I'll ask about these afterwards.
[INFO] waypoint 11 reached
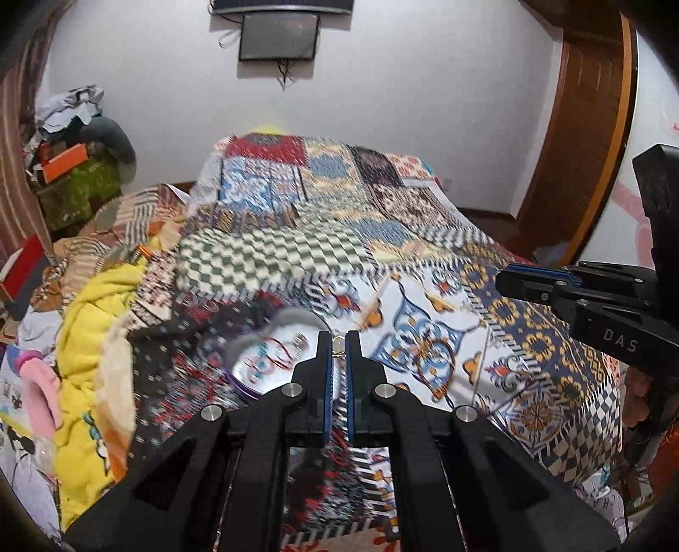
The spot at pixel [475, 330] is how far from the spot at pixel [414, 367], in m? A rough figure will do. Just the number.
0.09
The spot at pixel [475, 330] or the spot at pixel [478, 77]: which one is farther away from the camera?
spot at pixel [478, 77]
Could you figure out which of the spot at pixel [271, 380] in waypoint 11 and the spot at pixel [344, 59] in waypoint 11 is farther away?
spot at pixel [344, 59] in waypoint 11
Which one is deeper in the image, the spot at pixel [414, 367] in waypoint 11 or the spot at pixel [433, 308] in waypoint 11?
spot at pixel [433, 308] in waypoint 11
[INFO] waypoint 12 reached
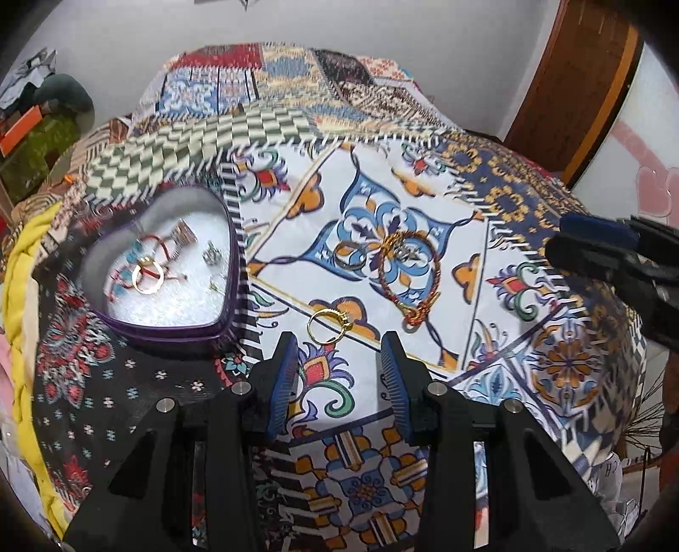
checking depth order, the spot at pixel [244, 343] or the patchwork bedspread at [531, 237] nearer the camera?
spot at pixel [244, 343]
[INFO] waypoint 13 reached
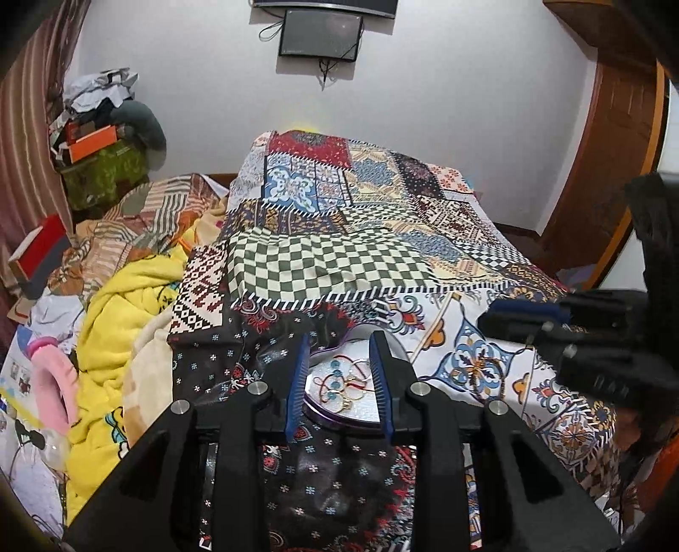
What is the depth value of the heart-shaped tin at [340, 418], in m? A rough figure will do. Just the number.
0.17
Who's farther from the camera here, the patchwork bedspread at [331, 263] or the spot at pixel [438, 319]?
patchwork bedspread at [331, 263]
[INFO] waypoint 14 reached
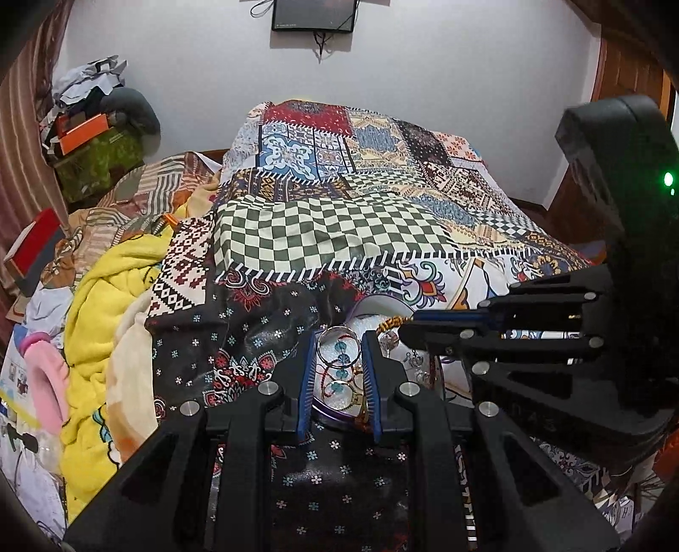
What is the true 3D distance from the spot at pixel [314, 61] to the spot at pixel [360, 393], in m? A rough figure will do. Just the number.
1.46
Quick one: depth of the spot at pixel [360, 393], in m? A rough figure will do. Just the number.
0.15
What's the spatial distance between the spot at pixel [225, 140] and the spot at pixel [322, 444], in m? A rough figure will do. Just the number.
1.58
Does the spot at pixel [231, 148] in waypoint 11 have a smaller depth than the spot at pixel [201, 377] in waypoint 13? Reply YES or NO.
NO
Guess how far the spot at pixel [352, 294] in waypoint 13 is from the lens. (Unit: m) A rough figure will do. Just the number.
0.29
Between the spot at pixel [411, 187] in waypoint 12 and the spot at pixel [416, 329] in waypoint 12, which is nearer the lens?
spot at pixel [416, 329] in waypoint 12
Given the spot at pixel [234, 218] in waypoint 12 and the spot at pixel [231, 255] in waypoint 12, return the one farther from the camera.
spot at pixel [234, 218] in waypoint 12
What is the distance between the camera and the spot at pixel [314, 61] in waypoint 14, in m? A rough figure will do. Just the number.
1.01
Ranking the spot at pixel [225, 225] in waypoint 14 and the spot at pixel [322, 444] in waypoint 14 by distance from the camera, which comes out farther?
spot at pixel [225, 225] in waypoint 14
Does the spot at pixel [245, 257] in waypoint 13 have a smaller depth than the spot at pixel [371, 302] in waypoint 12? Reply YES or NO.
NO
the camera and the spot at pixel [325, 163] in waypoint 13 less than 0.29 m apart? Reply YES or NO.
NO
